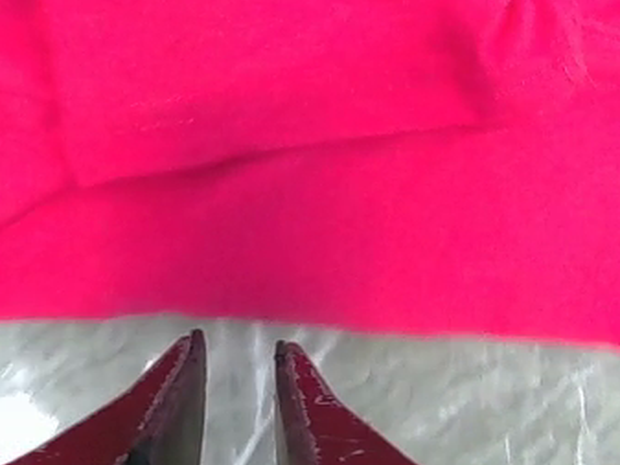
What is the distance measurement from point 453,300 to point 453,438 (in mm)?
53

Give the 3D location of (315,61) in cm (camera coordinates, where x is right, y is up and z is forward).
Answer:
(0.1, 4.8, 20.7)

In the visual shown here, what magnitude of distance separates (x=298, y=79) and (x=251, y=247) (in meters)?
0.052

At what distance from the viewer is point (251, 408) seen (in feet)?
0.767

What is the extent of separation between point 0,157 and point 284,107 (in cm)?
8.0

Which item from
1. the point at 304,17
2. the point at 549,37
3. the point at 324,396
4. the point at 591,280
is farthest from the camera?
the point at 591,280

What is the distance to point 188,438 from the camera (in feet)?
0.337

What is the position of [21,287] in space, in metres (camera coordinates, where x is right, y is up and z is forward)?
(-0.083, -0.016, 0.202)

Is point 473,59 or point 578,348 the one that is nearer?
point 473,59

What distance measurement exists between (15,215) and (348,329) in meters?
0.111

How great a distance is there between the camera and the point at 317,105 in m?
0.214

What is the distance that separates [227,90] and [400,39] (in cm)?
5.3

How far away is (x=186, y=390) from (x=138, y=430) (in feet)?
0.089

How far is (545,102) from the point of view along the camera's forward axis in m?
0.235

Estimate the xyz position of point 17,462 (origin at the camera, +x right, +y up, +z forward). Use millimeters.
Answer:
(-34, -27, 80)

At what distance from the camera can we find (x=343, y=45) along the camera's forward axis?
0.685 ft

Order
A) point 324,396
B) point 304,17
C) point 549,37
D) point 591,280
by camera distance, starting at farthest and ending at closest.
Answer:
point 591,280, point 549,37, point 304,17, point 324,396

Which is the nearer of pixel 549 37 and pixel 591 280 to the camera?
pixel 549 37

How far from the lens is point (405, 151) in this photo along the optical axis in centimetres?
23.0

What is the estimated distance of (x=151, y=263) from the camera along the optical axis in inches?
8.33

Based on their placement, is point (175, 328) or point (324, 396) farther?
point (175, 328)

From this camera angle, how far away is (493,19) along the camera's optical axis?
0.705ft

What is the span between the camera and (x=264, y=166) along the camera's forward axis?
0.714ft
